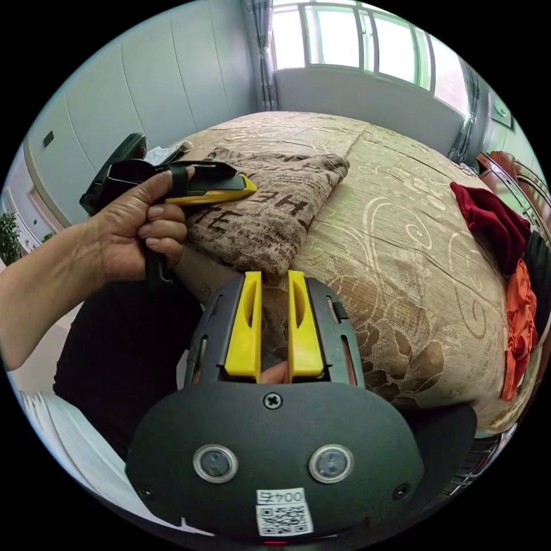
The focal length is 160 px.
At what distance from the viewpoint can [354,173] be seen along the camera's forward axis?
14.22 inches

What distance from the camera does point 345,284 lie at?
0.20m

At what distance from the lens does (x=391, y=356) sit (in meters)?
0.17

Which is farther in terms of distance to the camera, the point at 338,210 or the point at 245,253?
the point at 338,210

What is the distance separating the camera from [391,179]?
357 mm

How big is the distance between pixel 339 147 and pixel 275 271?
601 millimetres

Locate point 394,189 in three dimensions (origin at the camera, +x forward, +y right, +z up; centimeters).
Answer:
(32.7, 31.6, 25.0)

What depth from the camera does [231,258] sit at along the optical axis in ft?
0.59

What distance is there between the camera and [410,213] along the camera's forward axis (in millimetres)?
274

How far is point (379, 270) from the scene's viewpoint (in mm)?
209

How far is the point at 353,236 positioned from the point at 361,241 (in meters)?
0.02

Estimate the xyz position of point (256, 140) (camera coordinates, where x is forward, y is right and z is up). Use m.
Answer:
(0.517, -0.087, 0.589)

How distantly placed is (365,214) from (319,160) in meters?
0.16

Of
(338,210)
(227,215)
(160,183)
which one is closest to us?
(160,183)

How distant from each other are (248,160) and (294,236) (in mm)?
276

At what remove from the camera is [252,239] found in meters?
0.17

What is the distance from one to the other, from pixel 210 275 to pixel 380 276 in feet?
0.85

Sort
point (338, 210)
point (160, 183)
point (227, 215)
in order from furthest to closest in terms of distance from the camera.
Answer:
point (338, 210) > point (227, 215) > point (160, 183)

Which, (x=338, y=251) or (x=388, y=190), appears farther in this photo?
(x=388, y=190)

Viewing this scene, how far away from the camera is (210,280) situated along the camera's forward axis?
9.85 inches

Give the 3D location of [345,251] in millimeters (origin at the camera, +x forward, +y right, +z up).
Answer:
(226, 101, 46)

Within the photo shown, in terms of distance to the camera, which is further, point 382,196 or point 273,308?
point 382,196

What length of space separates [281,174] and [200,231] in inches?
6.56
